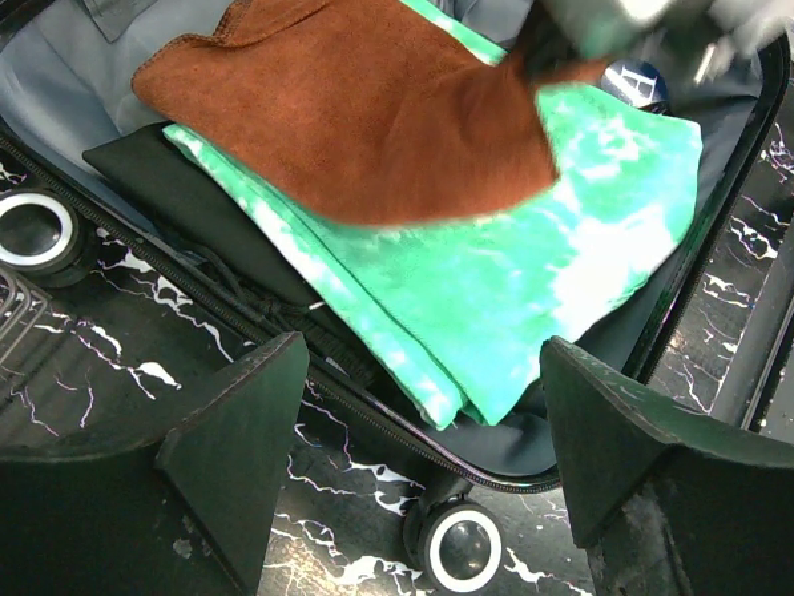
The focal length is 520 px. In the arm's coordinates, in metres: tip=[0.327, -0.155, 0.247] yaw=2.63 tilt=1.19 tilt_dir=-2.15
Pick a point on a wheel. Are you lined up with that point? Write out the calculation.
Wheel: pixel (463, 550)
Where the gripper would land if it went straight down: (378, 398)
Error right in the image ≈ 0.058 m
Error up in the image ≈ -0.085 m
Image right, in the arm's axes = (cos(yaw), sin(yaw)) = (cos(2.63), sin(2.63)) = (-0.872, 0.490)
Image up, in the arm's axes = (-sin(yaw), cos(yaw)) = (-0.490, -0.872)
Move = error right × image right + error up × image up = 0.058 × (-0.872, 0.490) + (-0.085) × (-0.490, -0.872) = (-0.009, 0.103) m
New position = tip + move = (0.327, -0.155) + (-0.009, 0.103) = (0.318, -0.052) m
Distance to move = √((-0.009)² + 0.103²) = 0.103 m
Lined up (within 0.02 m)? 0.103 ≥ 0.02, so no
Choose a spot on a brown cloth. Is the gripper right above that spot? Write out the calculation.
Brown cloth: pixel (359, 104)
Where the gripper would land if it went straight down: (378, 398)
Error right in the image ≈ -0.020 m
Error up in the image ≈ 0.183 m
Image right, in the arm's axes = (cos(yaw), sin(yaw)) = (cos(2.63), sin(2.63)) = (-0.872, 0.490)
Image up, in the arm's axes = (-sin(yaw), cos(yaw)) = (-0.490, -0.872)
Move = error right × image right + error up × image up = -0.020 × (-0.872, 0.490) + 0.183 × (-0.490, -0.872) = (-0.072, -0.169) m
New position = tip + move = (0.327, -0.155) + (-0.072, -0.169) = (0.255, -0.324) m
Distance to move = √((-0.072)² + (-0.169)²) = 0.184 m
Lined up (within 0.02 m)? 0.184 ≥ 0.02, so no
